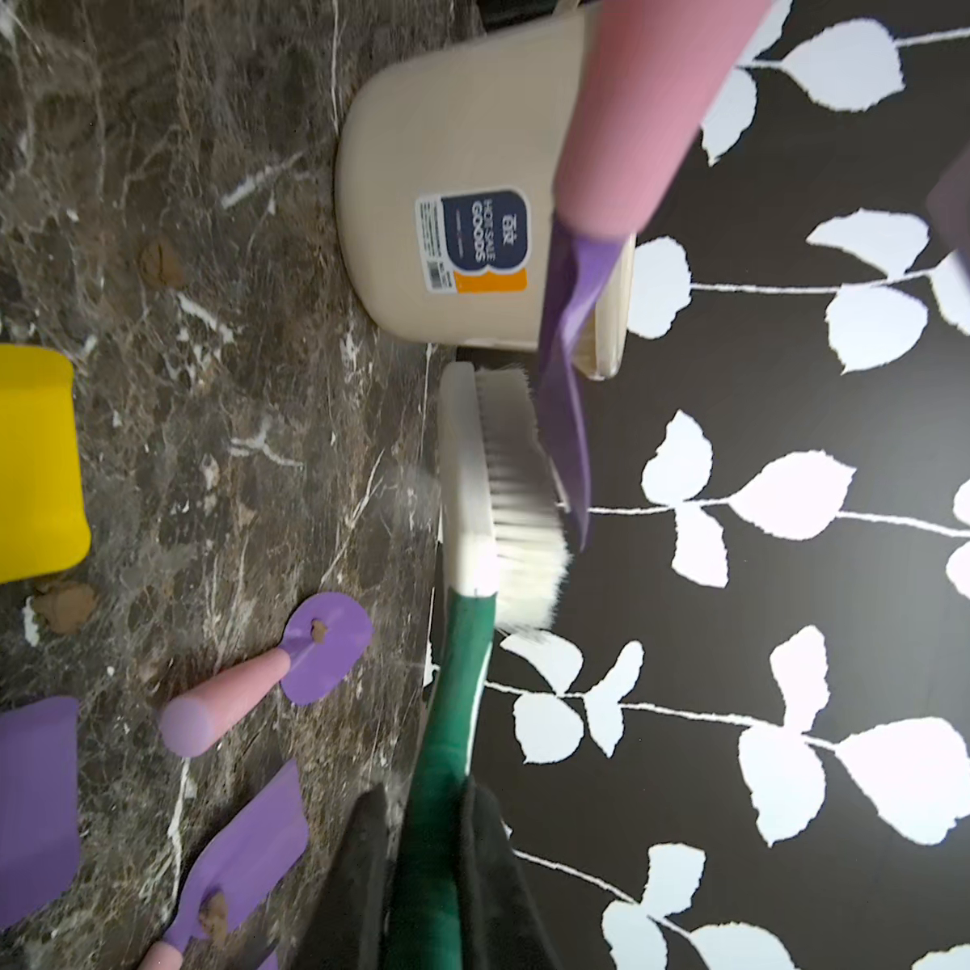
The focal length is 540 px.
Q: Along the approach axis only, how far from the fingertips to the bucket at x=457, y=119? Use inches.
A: 11.8 inches along the approach axis.
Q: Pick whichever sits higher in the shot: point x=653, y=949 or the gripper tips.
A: In the shot, the gripper tips appear higher than point x=653, y=949.
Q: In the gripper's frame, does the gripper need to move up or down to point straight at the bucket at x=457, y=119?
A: To aim directly at the bucket at x=457, y=119, the end effector must shift, in its own frame, up.
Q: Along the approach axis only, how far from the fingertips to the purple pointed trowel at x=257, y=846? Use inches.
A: 5.6 inches along the approach axis.
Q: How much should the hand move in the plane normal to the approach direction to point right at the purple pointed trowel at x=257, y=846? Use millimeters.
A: You'd move 97 millimeters to the left and 234 millimeters down.
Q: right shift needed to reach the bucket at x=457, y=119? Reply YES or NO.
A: YES
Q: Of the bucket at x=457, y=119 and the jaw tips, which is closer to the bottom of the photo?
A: The jaw tips are closer to the bottom edge than the bucket at x=457, y=119.
